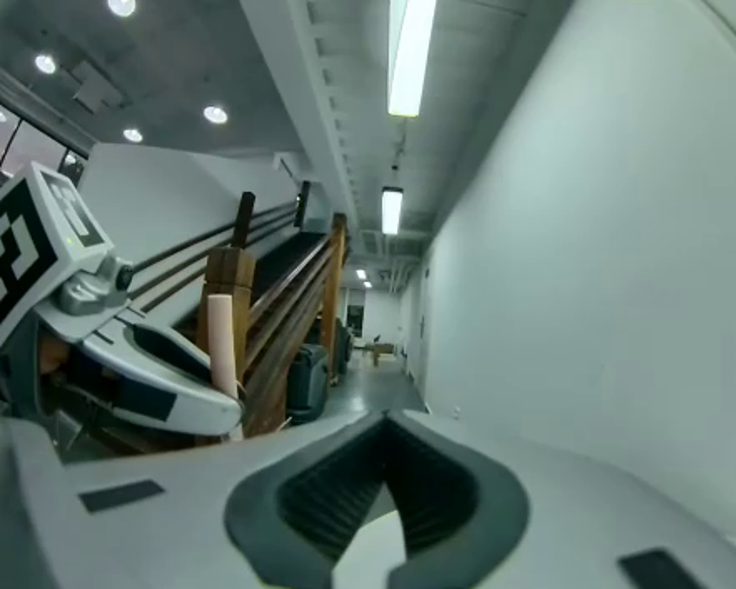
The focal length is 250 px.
Point [559, 100] sits 0.6 metres from the camera.
The distance from the tube at [222, 337] to point [498, 297] is 1.3 metres.
The range from the camera to point [424, 239] is 3.7 metres.
Point [197, 194] lies at roughly 2.5 metres from the camera.
